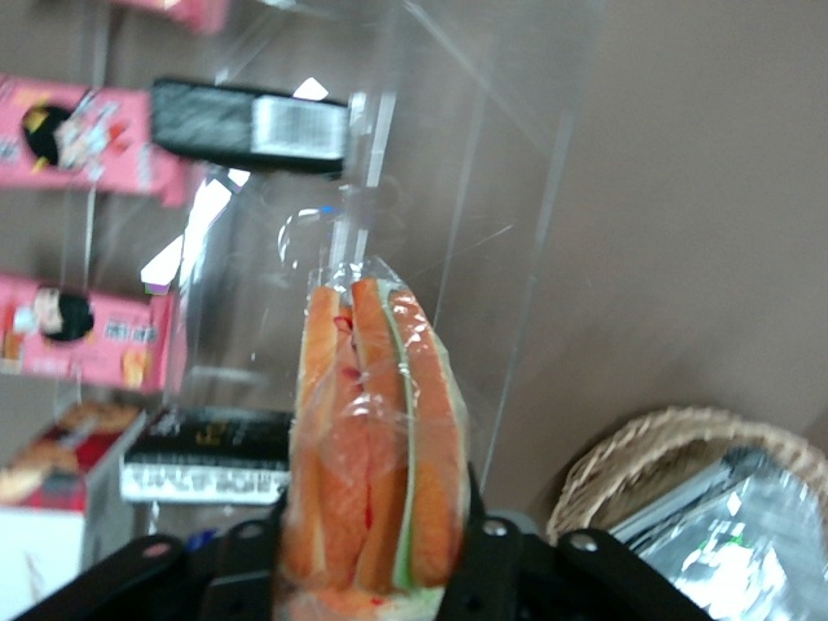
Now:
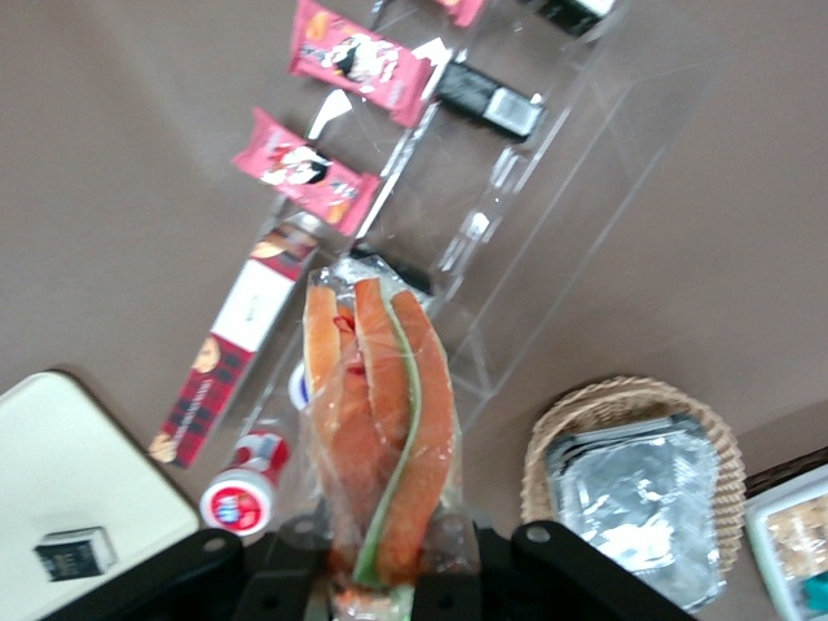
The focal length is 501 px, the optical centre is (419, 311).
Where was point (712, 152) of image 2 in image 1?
[634, 89]
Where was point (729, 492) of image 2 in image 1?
out of view
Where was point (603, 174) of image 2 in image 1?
[505, 169]
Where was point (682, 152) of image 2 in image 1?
[596, 103]
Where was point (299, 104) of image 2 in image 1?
[45, 227]
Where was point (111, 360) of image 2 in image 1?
out of view
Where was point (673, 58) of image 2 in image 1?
out of view
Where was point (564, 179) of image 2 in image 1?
[456, 194]
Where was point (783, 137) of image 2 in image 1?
[717, 39]
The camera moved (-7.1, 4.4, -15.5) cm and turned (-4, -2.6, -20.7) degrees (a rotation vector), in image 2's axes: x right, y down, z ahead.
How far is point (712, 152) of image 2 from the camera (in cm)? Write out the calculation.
Same point in image 1: (634, 89)
Lens distortion: small
Without the rotation = (634, 89) rotated by (4, 2.6, 20.7) degrees = (743, 141)
Shift in x = 743 - 712 = 31 px
Pixels from centre = 743 - 419 = 324 px
Depth = (focal length · move right - pixels from centre · move ahead) / shift = (501 · (-7.1) - 324 · (-15.5)) / 31 = (-3557.1 - (-5022)) / 31 = 1464.9 / 31 = 47.3 cm
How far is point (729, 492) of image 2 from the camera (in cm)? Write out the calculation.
Same point in image 1: out of view, so can't triangulate
Depth ≈ 53.1 cm
